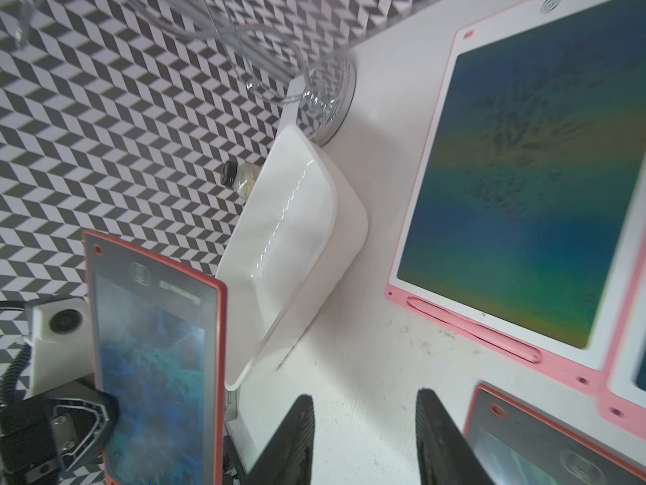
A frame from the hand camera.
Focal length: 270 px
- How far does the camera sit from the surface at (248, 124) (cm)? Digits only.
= 66.9
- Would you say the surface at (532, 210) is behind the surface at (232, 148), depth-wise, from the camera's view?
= No
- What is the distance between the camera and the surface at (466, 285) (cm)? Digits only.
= 23.0
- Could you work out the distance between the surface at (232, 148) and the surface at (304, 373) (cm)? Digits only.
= 51.5
